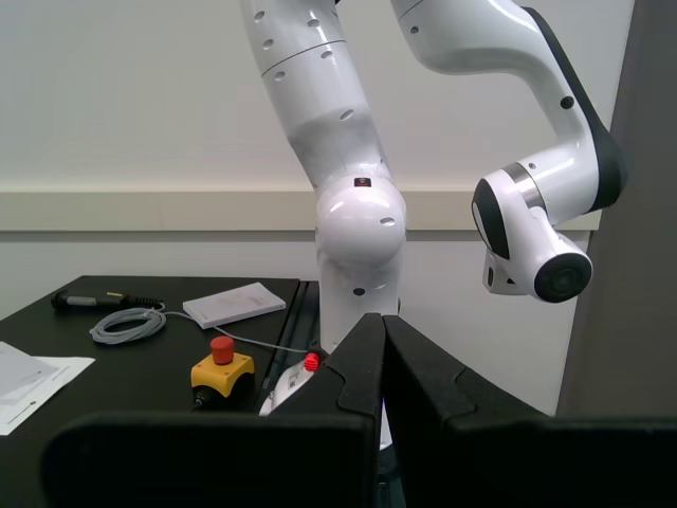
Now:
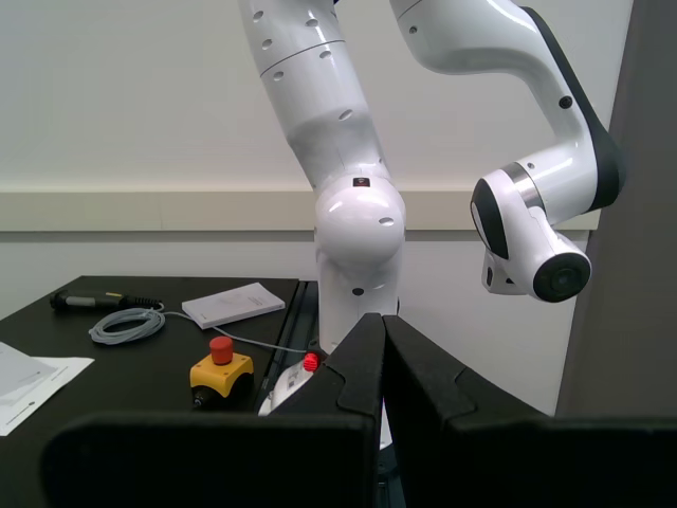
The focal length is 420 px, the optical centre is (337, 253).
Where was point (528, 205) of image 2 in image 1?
moved
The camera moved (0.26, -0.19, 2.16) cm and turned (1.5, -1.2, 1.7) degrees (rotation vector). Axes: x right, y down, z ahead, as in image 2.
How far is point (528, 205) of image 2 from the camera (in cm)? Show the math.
Match in image 1: it moved, so can't triangulate
Depth by eye ≈ 31.8 cm
